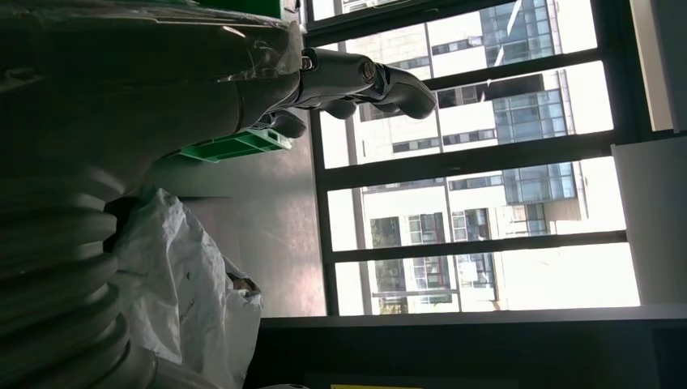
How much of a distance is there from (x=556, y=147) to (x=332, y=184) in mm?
1155

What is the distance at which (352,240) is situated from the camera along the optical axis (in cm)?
195.4

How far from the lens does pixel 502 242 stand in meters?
1.75

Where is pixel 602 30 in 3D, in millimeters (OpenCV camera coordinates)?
(1249, -784, 1679)

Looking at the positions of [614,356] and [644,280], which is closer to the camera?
[614,356]

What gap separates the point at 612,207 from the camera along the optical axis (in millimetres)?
1627

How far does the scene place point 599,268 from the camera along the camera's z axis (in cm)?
163.6

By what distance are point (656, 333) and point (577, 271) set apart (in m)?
1.69

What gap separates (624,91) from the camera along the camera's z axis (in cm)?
163.1

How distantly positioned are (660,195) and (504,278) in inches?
29.37

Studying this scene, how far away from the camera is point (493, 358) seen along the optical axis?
279mm

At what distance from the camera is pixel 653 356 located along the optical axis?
249mm

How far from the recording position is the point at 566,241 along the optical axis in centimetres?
167.0

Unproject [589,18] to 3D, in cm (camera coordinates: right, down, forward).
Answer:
(120.5, -85.6, 170.5)

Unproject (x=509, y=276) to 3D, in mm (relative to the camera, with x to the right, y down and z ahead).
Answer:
(830, 433, 1753)

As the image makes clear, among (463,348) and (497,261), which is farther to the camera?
(497,261)

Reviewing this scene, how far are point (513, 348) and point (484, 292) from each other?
1.67 m

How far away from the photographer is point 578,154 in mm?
1666

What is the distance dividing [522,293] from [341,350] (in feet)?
5.62

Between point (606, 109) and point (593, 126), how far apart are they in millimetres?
94

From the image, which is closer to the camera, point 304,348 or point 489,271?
point 304,348
